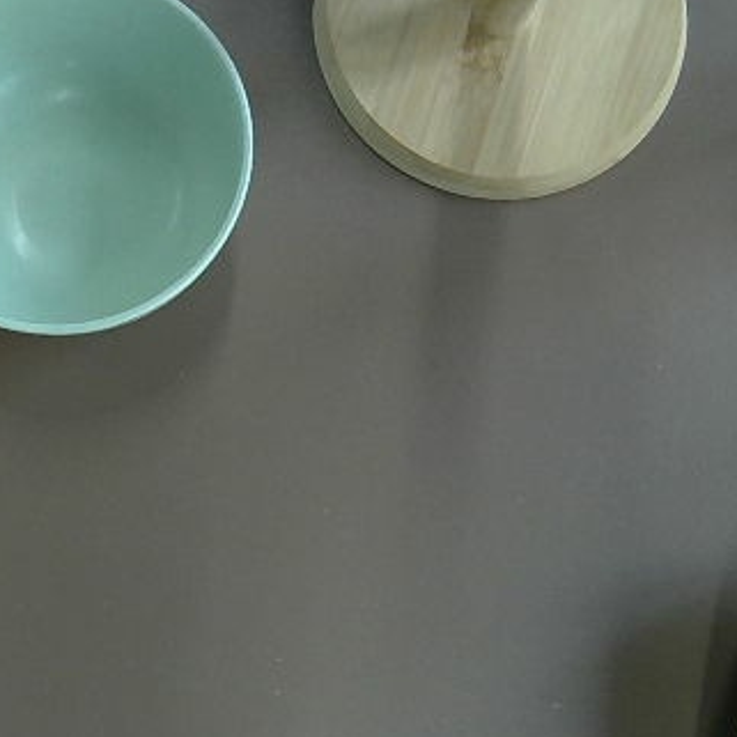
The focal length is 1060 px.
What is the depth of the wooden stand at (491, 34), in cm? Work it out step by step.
True size ≈ 14.8 cm
Edge pixels: (315, 34), (685, 34)
Size in the image = 685 − 315 = 370 px
Depth = focal length × true size ÷ size in the image = 1060 × 14.8 ÷ 370 = 42.4 cm
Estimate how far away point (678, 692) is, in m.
0.403
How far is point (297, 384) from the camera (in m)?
0.417
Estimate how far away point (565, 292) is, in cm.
42.3
